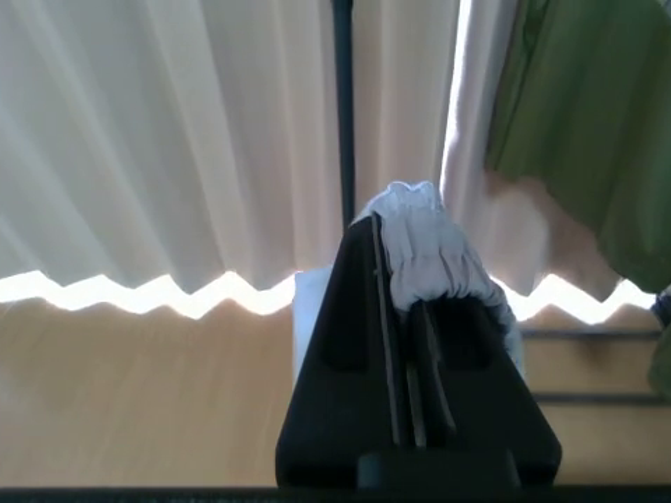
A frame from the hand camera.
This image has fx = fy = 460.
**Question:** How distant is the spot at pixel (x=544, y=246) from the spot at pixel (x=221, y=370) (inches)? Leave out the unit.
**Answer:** 31.1

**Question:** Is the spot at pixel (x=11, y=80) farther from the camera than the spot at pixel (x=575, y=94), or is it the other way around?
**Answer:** spot at pixel (x=11, y=80)

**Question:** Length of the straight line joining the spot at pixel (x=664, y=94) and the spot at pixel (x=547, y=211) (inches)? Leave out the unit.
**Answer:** 16.0

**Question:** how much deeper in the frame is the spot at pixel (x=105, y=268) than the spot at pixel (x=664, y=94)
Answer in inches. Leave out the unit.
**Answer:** 26.4

